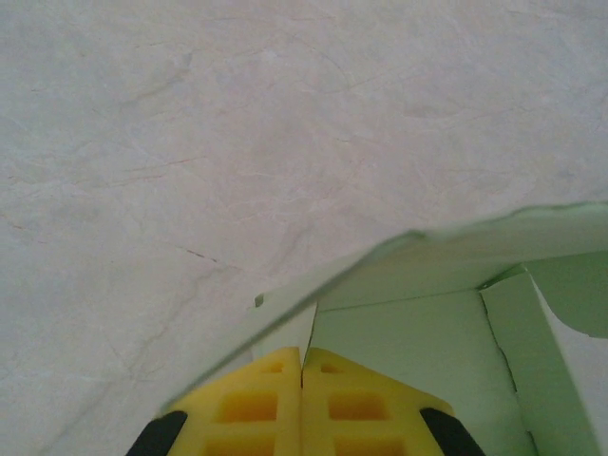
Can you estimate how far the box seen at (427, 332) is from pixel (316, 132), in cm? Roughly is fine.
=> 14 centimetres
distance camera the box seen at (427, 332)
Give it in cm. Roughly is fine.
=> 22 centimetres
So how far is pixel (223, 290) from pixel (299, 95), in cm? Roughly is fine.
=> 14 centimetres
From the camera, how far is pixel (223, 290), in cm? Roughly is fine.
=> 20 centimetres
